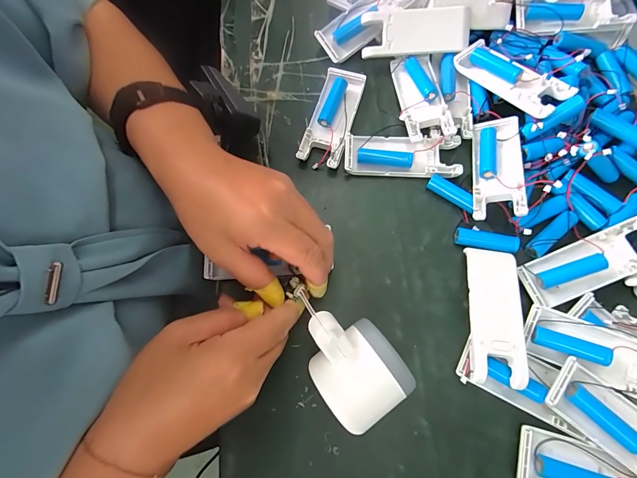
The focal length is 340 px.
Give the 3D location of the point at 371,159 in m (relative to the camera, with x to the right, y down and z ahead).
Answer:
(0.049, -0.073, 0.309)

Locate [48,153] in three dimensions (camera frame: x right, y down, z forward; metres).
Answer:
(-0.164, -0.053, 0.216)

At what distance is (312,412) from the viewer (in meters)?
0.263

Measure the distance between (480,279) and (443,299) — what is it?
34mm

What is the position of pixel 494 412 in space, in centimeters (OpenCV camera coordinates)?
(13.3, 13.1, 25.3)

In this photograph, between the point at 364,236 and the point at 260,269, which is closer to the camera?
the point at 260,269

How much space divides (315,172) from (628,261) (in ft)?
0.883

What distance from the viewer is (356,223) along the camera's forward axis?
0.306 meters

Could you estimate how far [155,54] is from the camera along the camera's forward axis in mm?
301

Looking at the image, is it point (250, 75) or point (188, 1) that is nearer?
point (250, 75)

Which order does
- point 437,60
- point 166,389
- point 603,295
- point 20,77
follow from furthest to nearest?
1. point 437,60
2. point 603,295
3. point 20,77
4. point 166,389

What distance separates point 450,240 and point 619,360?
5.82 inches

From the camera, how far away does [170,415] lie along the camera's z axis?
0.198 m

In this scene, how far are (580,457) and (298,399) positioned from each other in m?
0.209

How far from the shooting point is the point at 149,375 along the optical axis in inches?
8.10

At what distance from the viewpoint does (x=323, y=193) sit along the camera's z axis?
12.40 inches

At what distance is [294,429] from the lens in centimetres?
26.0

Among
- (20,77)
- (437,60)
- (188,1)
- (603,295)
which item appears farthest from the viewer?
(188,1)

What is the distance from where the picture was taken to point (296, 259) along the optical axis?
0.231 m

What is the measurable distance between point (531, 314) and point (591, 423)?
8.0cm

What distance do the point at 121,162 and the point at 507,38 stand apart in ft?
1.221

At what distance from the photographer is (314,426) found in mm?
260

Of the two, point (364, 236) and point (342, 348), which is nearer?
point (342, 348)
